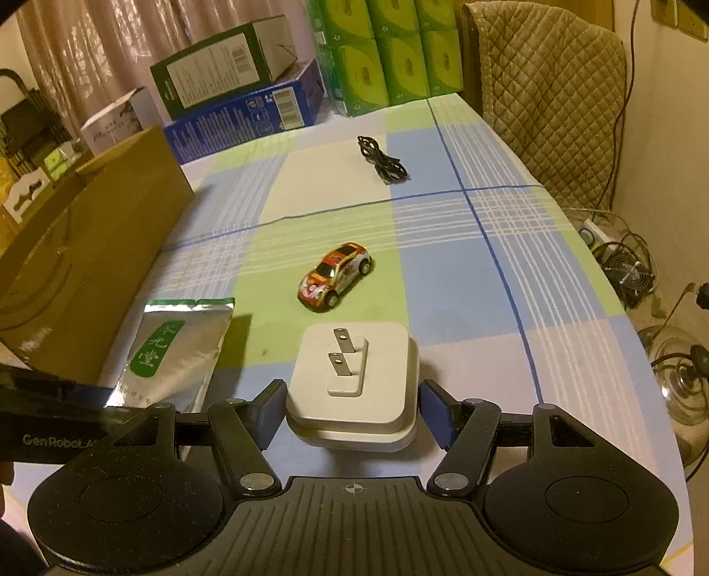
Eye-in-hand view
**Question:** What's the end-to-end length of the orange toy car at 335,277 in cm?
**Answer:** About 6.5 cm

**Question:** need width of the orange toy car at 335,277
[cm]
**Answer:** About 3.1 cm

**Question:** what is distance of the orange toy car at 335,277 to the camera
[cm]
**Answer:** About 24.4 cm

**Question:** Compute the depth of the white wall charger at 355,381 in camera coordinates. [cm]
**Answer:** About 13.0 cm

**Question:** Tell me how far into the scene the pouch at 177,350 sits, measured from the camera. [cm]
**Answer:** About 19.2 cm

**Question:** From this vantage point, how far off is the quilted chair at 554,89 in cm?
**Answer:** About 50.5 cm

